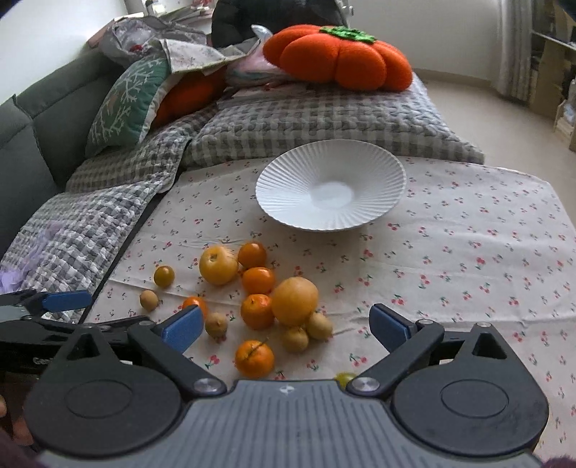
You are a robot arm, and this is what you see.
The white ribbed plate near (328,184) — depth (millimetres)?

About 408 mm from the camera.

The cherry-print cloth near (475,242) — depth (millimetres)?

About 291 mm from the camera.

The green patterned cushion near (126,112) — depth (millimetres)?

About 511 mm from the camera.

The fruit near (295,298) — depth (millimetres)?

About 253 mm from the camera.

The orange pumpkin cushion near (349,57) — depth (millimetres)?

About 438 mm from the camera.

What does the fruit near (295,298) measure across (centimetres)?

About 4.5 cm.

